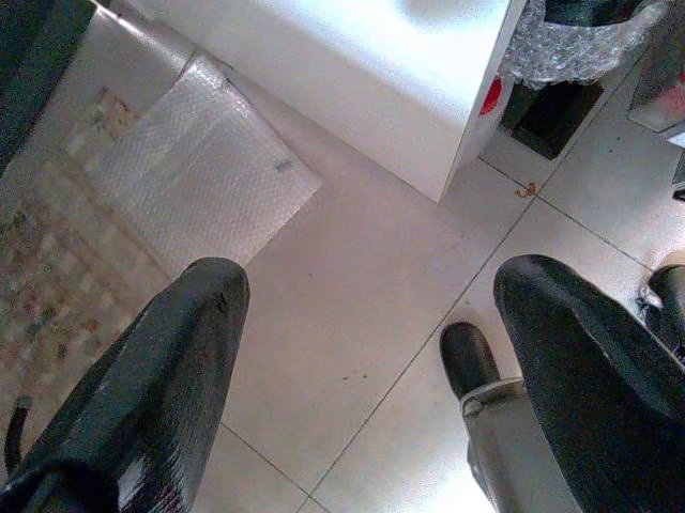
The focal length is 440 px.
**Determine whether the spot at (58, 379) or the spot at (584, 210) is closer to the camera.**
the spot at (584, 210)

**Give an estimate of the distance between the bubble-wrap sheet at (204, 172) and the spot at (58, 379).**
45.9 cm

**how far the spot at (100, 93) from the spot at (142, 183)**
18.1 cm

